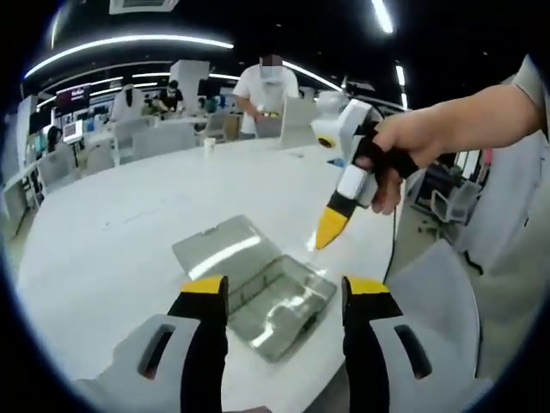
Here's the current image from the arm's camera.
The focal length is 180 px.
The z-distance from the camera to the spot at (308, 81) is 428 cm.
The camera is separated from the spot at (301, 120) by 128 cm.
Checking the spot at (371, 109) against the spot at (274, 229), the one with less depth is the spot at (371, 109).
